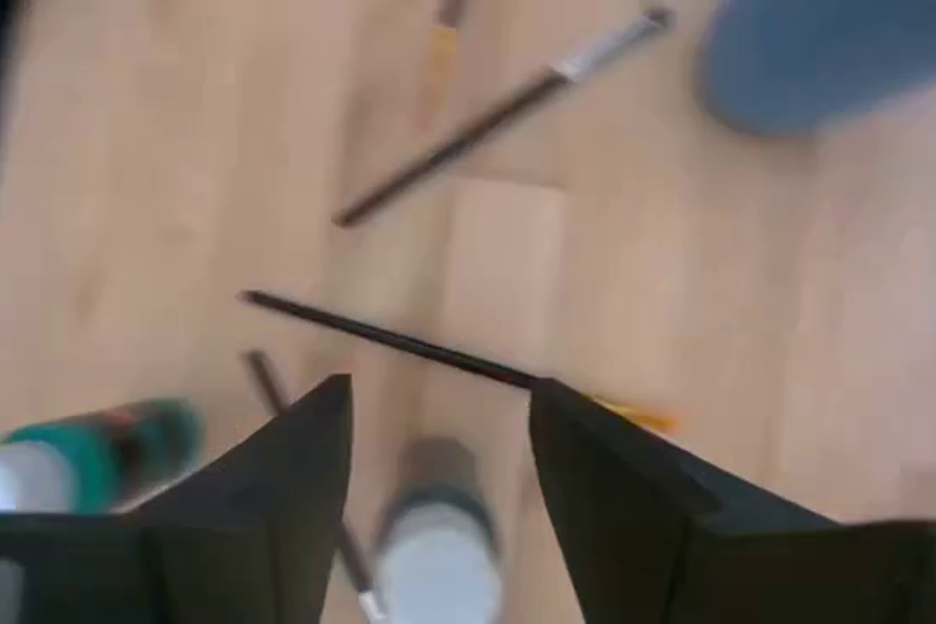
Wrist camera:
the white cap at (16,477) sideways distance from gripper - Left: 105 millimeters.
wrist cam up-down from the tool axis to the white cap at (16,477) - Down: 31 millimeters.
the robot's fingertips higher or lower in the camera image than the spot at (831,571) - Higher.
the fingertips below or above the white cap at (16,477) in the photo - Above.
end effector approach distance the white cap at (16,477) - 19 millimeters.
